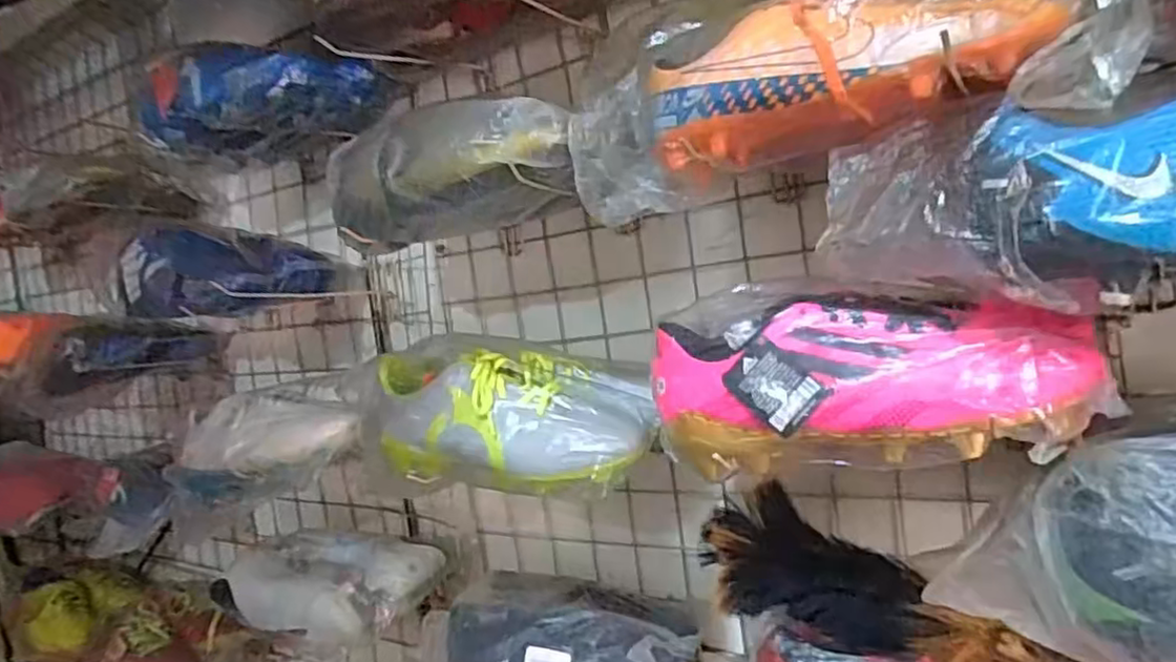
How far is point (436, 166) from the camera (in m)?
0.52
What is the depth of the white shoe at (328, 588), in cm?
77.4
